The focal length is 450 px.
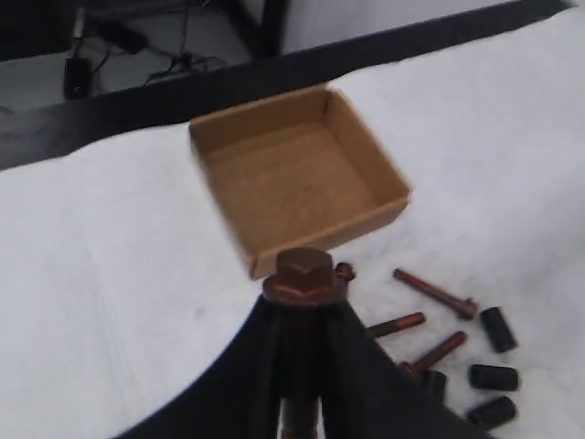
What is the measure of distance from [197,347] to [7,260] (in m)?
0.166

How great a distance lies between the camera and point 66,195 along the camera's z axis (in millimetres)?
402

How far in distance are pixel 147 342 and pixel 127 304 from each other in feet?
0.116

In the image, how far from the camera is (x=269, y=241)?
1.330 feet

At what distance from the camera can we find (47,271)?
0.356 metres

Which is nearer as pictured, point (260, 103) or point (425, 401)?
point (425, 401)

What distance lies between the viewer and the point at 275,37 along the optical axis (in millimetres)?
1527

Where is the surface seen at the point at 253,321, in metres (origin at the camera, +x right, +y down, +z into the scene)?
(-0.009, 0.026, 0.098)

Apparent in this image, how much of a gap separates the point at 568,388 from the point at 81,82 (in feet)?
5.193

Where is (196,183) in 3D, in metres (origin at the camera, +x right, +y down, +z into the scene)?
(-0.092, -0.016, 0.432)

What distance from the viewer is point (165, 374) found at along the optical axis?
322 mm

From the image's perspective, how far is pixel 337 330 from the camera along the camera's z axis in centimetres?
9.4

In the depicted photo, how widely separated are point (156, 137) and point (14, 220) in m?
0.147

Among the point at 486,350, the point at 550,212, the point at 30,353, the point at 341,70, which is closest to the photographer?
the point at 30,353

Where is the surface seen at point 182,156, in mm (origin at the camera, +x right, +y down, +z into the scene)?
(-110, -43, 449)

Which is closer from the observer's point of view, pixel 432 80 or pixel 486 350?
pixel 486 350

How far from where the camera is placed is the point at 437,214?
18.14 inches

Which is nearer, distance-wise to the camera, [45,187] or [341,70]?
[45,187]

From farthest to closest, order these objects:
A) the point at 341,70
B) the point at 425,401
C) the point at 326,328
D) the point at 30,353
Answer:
1. the point at 341,70
2. the point at 30,353
3. the point at 326,328
4. the point at 425,401

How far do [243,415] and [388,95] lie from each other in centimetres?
54.3

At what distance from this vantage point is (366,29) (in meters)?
1.188

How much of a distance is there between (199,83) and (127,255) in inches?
9.34

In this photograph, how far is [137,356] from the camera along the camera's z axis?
32.7 centimetres
